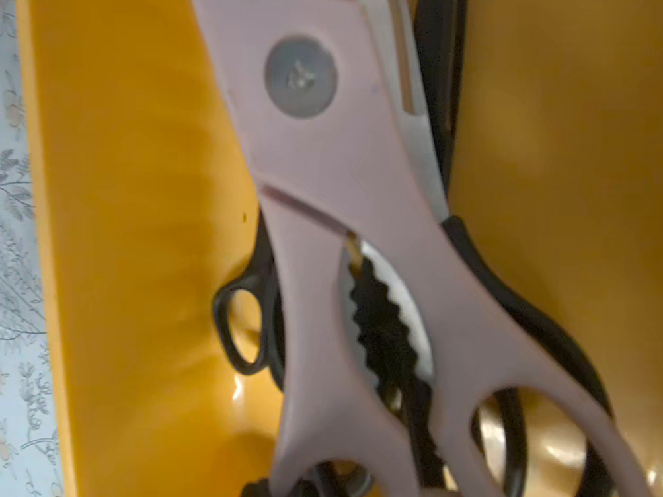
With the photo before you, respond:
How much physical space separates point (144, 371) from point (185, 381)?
0.74 inches

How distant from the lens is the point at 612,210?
0.113m

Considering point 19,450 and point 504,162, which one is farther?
point 19,450

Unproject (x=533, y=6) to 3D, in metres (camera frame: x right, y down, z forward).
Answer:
(0.047, -0.054, 0.114)

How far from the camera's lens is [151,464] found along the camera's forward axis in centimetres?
13.5

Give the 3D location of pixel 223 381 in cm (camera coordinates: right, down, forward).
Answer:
(-4.1, 4.7, 16.4)

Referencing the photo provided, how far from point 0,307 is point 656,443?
0.296 metres

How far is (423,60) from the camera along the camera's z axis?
0.121 m

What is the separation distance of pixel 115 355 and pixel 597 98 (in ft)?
0.460

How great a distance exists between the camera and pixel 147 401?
136 millimetres

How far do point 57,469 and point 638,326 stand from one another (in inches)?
10.87

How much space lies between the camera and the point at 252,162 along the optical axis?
0.074m

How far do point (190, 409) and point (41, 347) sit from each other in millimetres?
131

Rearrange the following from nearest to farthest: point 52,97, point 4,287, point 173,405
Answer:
point 52,97
point 173,405
point 4,287

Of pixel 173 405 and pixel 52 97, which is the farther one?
pixel 173 405

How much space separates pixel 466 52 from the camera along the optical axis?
121 mm

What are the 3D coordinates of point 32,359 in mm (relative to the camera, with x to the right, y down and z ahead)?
(-169, 59, 230)

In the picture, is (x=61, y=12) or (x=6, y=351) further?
(x=6, y=351)

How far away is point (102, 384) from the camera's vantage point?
0.121 meters

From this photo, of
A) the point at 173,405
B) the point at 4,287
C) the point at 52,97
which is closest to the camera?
the point at 52,97

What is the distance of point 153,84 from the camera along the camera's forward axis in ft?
0.439

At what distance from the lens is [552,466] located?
0.412 feet
